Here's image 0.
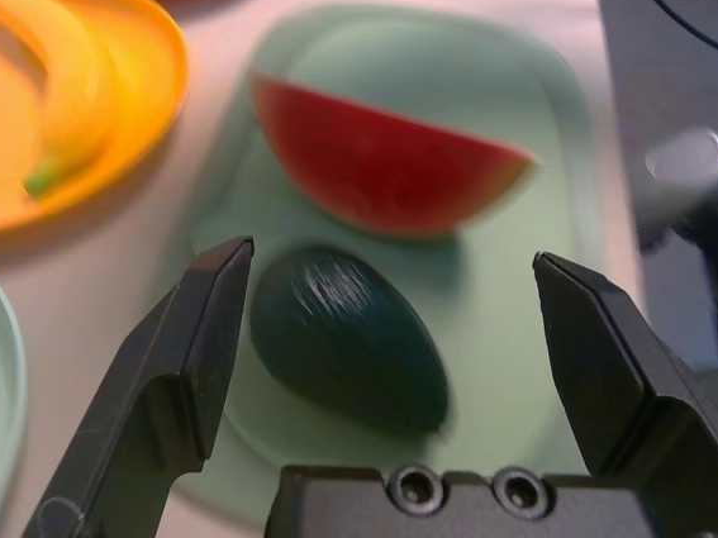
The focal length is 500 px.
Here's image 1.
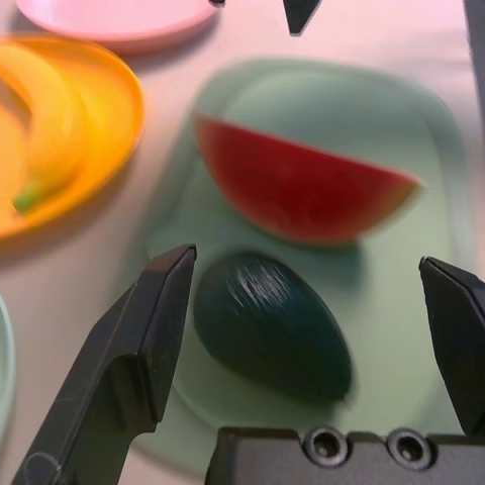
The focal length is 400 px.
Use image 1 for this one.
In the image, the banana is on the left.
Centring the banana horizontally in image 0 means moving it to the right.
